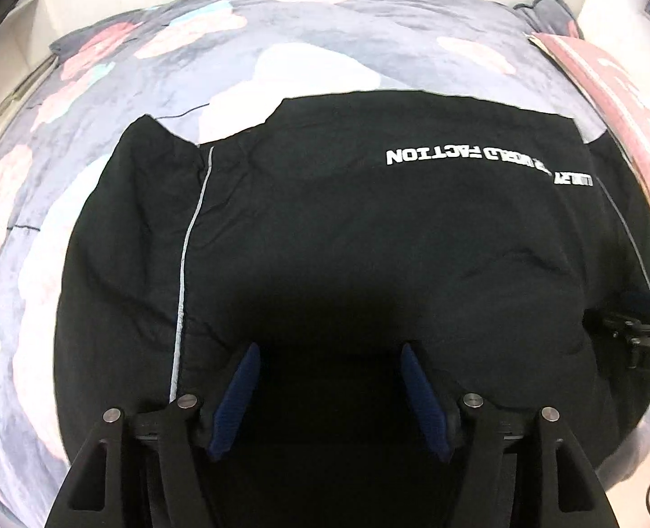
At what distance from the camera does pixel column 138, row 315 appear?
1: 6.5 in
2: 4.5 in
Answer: 2
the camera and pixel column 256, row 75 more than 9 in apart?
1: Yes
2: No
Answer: 1
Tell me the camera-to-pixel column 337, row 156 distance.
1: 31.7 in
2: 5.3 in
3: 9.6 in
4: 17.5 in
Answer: 2
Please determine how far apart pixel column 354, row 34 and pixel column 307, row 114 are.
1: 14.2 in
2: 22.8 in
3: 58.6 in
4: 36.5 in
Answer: 1
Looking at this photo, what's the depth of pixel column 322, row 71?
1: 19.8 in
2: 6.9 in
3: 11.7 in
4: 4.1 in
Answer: 3
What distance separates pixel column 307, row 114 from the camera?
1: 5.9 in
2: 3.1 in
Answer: 1
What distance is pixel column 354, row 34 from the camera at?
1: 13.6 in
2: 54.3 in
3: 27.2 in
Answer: 1
